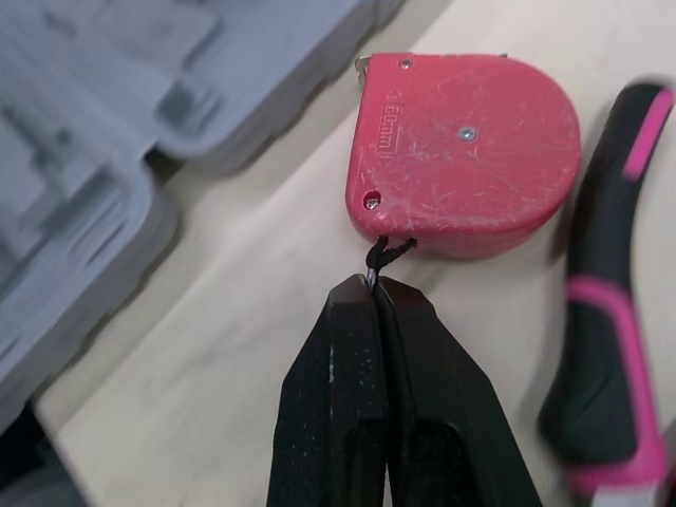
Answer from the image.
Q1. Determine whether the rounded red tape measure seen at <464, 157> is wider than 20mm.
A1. yes

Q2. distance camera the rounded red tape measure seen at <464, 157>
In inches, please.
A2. Depth: 4.0in.

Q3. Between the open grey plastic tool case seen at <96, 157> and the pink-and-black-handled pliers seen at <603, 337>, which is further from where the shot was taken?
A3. That's the open grey plastic tool case.

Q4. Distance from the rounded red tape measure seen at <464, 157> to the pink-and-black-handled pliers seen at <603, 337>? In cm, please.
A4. Approximately 5.2cm.

